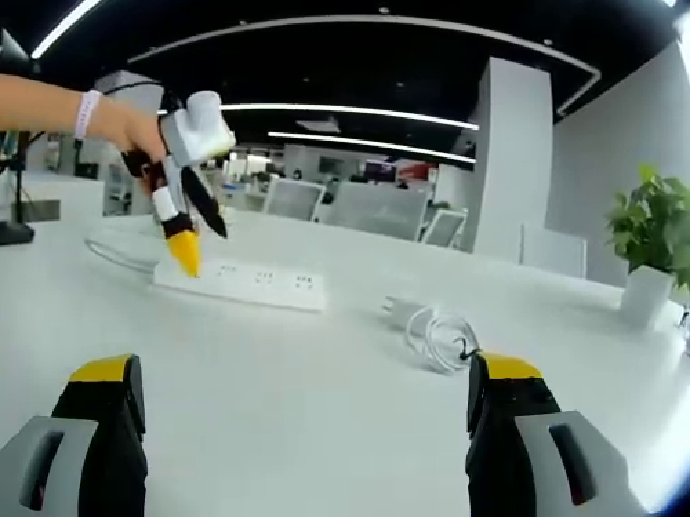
**Question:** Could you estimate how far the surface at 485,315 is from the camera?
**Answer:** As far as I can tell, the surface at 485,315 is 40.1 centimetres from the camera.

**Question:** How much more distant than the surface at 365,288 is the surface at 351,247?
**Answer:** From the camera, the surface at 351,247 is more distant than the surface at 365,288 by 31.2 centimetres.

**Question:** Tell me: the surface at 351,128 or the surface at 297,345, which is nearer the camera?
**Answer:** In this photo, of the surface at 351,128 and the surface at 297,345, the one closer to the camera is the surface at 297,345.

**Question:** How far into the scene is the surface at 182,432, counting from the camera?
**Answer:** In camera coordinates, the surface at 182,432 has a depth of 12.2 centimetres.

**Question:** Compute the depth of the surface at 420,345 in camera coordinates.
**Answer:** Relative to the camera, the surface at 420,345 sits at a depth of 28.5 centimetres.

**Question:** How far is the surface at 297,345 away from the surface at 351,128?
**Answer:** distance from the surface at 297,345 to the surface at 351,128 is roughly 506.0 centimetres

**Question:** What's the distance between the surface at 365,288 and the surface at 485,315?
**Answer:** As the crow flies, the surface at 365,288 to the surface at 485,315 is 19.1 centimetres.

